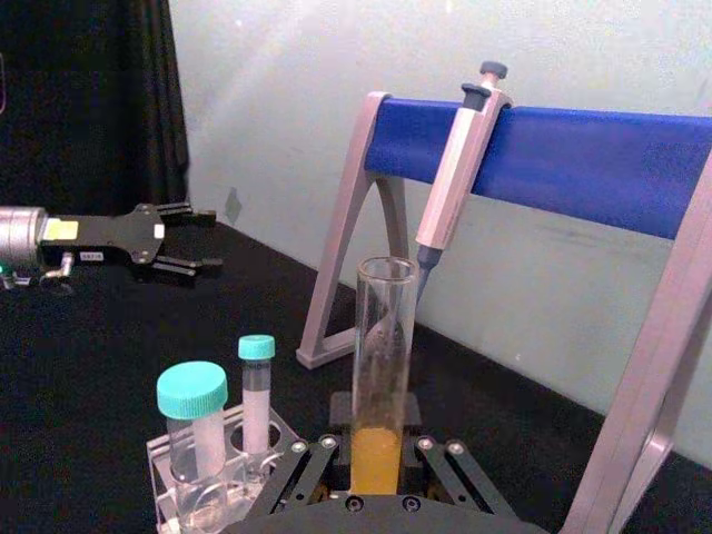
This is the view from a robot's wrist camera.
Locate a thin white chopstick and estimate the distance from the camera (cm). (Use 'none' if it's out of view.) none
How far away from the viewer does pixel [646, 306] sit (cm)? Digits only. 37
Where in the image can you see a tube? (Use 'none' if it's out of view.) [381, 346]
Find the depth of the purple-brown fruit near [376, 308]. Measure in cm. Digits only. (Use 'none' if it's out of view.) none
